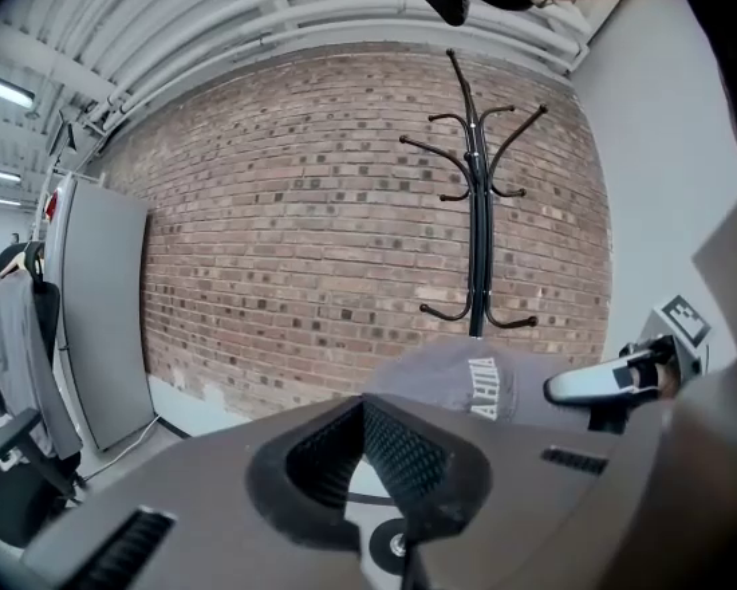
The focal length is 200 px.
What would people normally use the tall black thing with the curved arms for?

It is normally used for hanging up coats and hats.

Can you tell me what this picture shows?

A wide-angle view past a gripper's dark textured fingers shows a grey cap with white lettering, a black coat rack against a brick wall, a tall grey cabinet, and an office chair with clothing at the left.

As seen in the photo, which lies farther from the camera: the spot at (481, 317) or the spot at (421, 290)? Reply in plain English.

The spot at (421, 290) is the more distant one.

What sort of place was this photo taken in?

An indoor workspace or lab

